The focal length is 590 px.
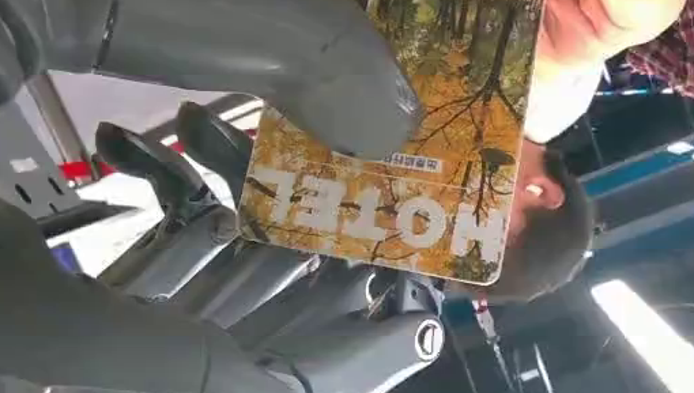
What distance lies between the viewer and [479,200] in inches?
4.63

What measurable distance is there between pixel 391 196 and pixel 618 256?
13.179 feet

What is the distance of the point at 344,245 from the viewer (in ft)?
0.399

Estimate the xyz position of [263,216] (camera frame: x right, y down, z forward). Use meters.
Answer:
(-0.017, 0.004, 0.126)

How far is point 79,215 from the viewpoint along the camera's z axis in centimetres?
135.9

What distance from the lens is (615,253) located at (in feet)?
12.140

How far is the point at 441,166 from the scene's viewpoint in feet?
0.390

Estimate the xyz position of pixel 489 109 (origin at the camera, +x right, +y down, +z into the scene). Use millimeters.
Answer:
(29, -18, 118)

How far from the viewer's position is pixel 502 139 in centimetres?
11.7

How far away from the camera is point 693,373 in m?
2.436

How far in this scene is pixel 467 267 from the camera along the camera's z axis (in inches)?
4.65

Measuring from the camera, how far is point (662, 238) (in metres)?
3.619

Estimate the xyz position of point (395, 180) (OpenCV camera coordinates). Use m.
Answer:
(0.010, -0.003, 0.120)
